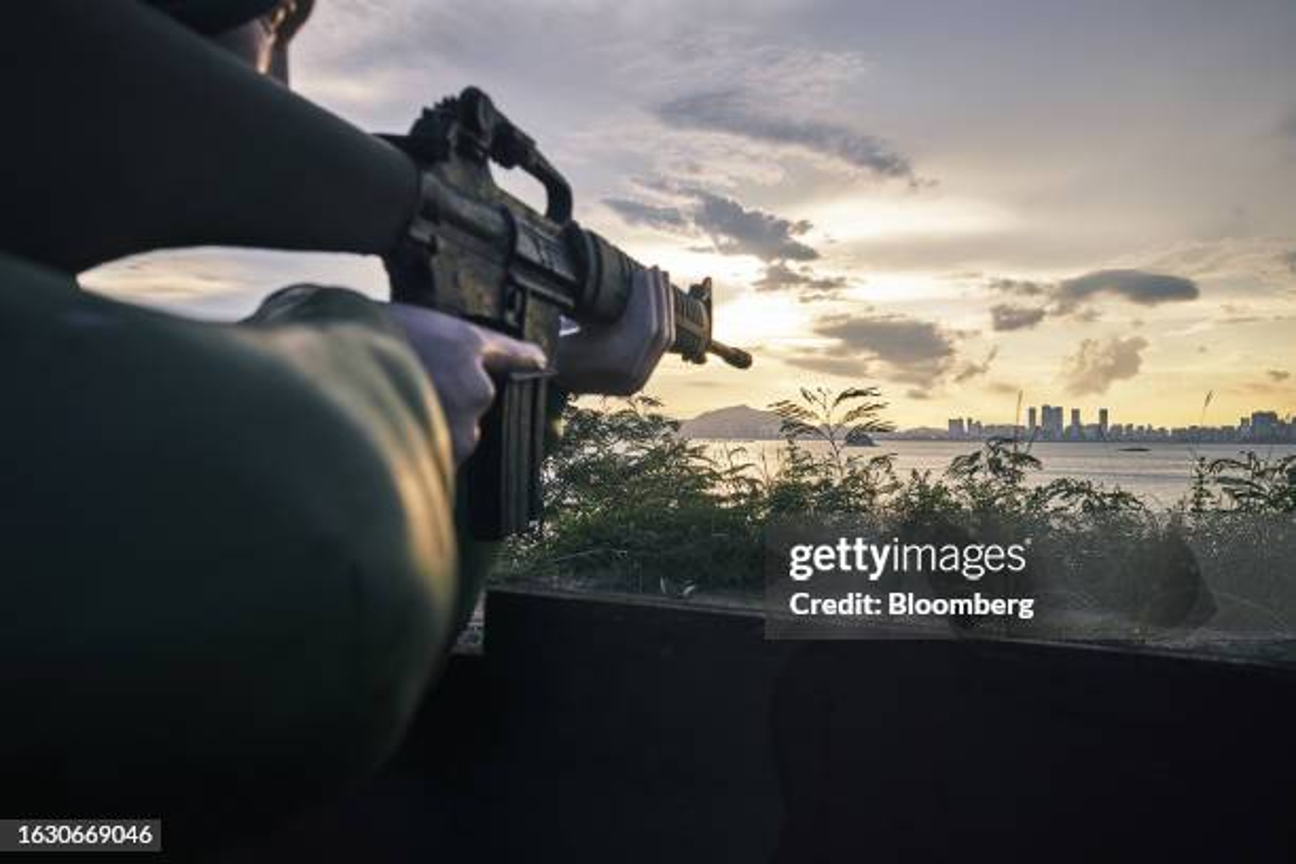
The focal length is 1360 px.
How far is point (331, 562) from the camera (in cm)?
54.0
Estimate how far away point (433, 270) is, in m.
0.918
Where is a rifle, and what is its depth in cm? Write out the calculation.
Pixel: (513, 286)
Edge pixels: (466, 92), (538, 515)
Size in the image = √((538 − 466)² + (515 − 92)²) = 429 px
Physical size ≈ 31.0 cm
Depth = focal length × physical size / size in the image = 1360 × 31.0 / 429 = 98.3 cm
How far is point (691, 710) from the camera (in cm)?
93.9
